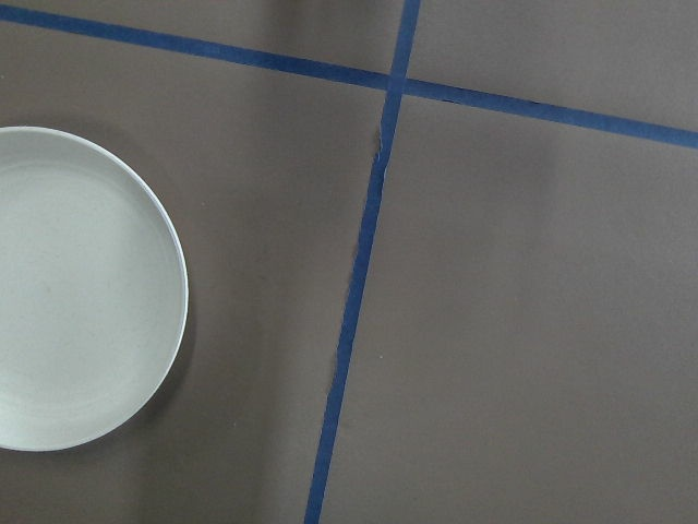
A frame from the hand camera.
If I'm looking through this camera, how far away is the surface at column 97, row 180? Approximately 32.1 cm.
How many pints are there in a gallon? There are eight pints in a gallon.
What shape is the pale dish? The dish is round.
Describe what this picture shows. A plain pale dish, partly cut off by the left edge, sits on a grey-brown surface marked with crossing blue lines.
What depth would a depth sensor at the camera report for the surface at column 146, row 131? Approximately 32.6 cm.
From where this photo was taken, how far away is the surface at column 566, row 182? Approximately 31.9 cm.
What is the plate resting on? A grey-brown surface
